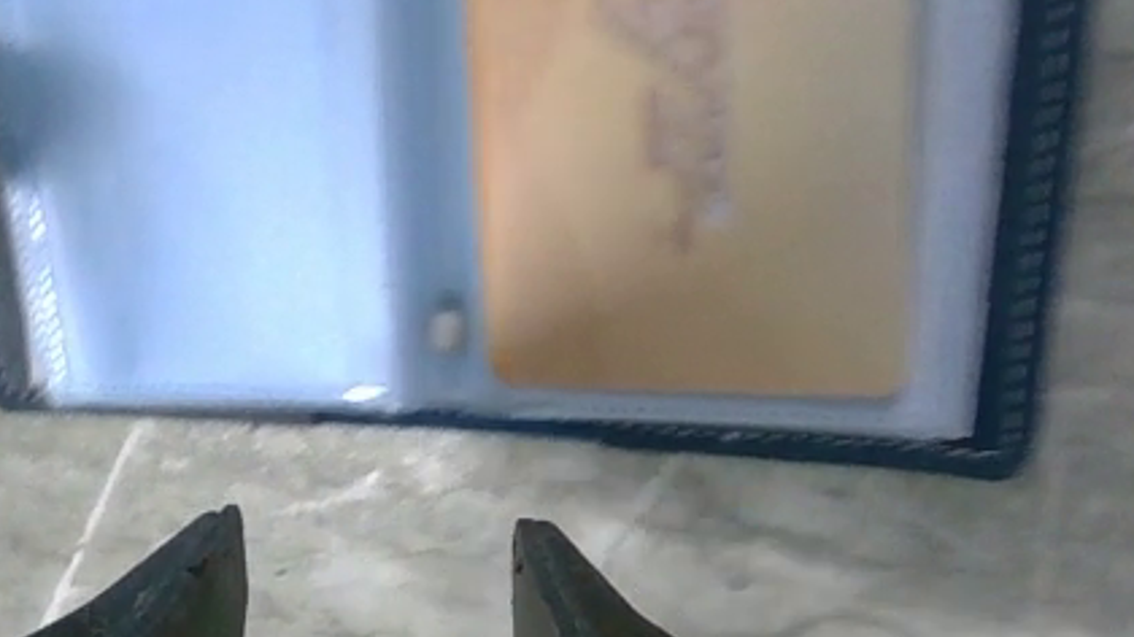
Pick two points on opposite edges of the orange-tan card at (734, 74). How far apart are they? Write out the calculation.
True span ≈ 5.4 cm
Edges: (471, 74), (913, 74)
Apparent span = 913 − 471 = 442 px
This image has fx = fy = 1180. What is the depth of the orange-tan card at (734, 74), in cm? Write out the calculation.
Depth = focal length × true span ÷ apparent span = 1180 × 5.4 ÷ 442 = 14.4 cm
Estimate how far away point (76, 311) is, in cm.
18.1
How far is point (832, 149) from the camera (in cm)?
14.1
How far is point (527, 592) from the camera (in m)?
0.12
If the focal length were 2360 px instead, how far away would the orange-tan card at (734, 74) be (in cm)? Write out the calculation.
Depth = focal length × true span ÷ apparent span = 2360 × 5.4 ÷ 442 = 28.8 cm
